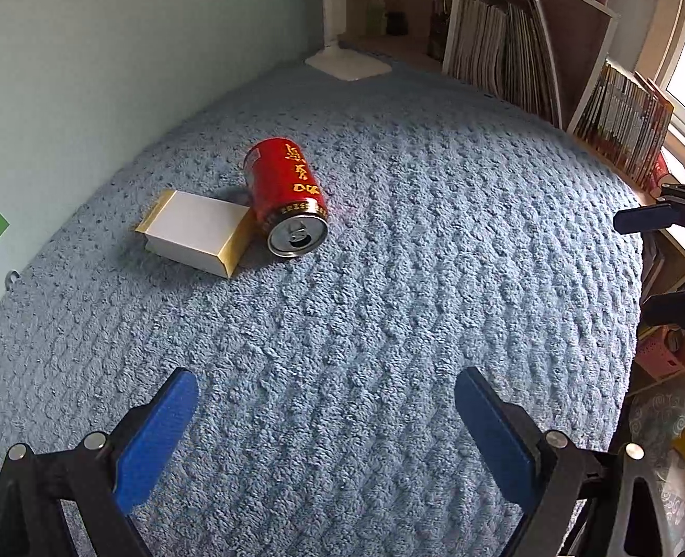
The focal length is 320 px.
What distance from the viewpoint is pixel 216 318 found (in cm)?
23.7

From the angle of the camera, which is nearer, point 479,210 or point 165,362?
point 165,362

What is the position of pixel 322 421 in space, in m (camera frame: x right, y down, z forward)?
(-0.013, 0.095, 0.199)

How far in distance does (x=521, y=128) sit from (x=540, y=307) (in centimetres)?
30.9

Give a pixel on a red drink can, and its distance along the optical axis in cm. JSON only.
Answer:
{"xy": [287, 195], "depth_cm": 23.9}

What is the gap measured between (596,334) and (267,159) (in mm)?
344

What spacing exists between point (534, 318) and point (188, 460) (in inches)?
11.55

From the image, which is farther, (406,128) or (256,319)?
(406,128)

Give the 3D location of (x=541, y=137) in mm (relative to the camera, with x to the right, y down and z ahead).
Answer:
(306, -216, 387)

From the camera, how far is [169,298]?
0.25 meters

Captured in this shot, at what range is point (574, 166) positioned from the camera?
0.36 m

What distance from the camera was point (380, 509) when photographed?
16.7cm

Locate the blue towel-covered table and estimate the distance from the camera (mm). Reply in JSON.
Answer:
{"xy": [378, 326], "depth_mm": 235}

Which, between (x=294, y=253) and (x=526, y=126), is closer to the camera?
(x=294, y=253)

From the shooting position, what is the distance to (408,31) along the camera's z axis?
55.4cm

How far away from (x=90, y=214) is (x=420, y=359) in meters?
0.40

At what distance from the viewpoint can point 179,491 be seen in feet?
0.54

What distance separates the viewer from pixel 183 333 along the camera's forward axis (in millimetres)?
230

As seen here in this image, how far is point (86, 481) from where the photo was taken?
0.137 ft
